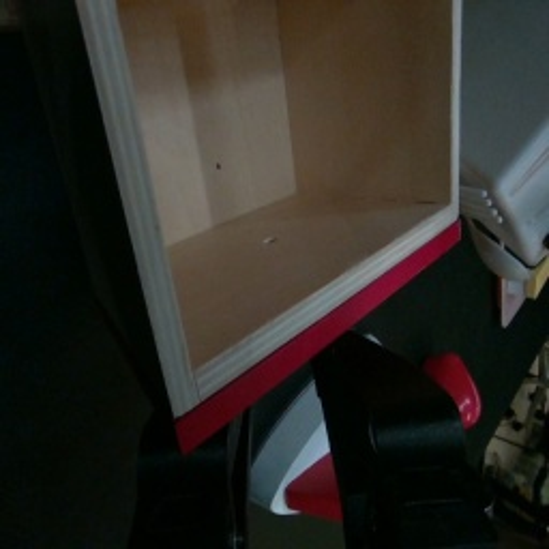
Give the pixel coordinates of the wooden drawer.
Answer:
(279,151)

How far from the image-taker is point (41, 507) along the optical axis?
0.123 metres

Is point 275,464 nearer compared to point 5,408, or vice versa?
point 5,408

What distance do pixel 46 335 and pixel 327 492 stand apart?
0.443 ft

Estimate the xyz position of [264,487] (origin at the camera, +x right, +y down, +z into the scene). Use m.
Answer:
(-0.006, 0.081, 0.171)

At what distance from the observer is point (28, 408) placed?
11.5 cm

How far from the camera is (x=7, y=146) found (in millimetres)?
100

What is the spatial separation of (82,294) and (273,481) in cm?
11.3

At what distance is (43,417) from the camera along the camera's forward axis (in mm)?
118

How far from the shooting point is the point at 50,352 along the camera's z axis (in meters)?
0.116

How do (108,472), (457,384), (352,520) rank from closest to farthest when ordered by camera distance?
(352,520), (108,472), (457,384)

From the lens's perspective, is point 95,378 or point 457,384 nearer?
point 95,378

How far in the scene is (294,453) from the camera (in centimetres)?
17.4

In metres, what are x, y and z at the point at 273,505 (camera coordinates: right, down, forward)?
(-0.001, 0.087, 0.169)

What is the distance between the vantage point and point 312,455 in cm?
17.9

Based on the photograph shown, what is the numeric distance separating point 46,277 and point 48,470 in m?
0.055

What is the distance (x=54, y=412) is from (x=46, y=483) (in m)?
0.021

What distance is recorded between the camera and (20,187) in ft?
0.339
